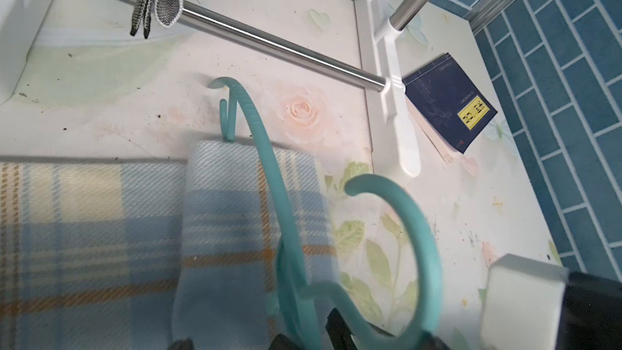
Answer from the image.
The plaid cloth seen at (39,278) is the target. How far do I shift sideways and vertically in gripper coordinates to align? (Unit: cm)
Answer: Aligning the claw with the plaid cloth seen at (39,278) in gripper coordinates takes 15.7 centimetres left and 5.1 centimetres down.
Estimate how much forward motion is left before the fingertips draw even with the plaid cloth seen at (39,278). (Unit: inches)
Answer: 3.0 inches or so.
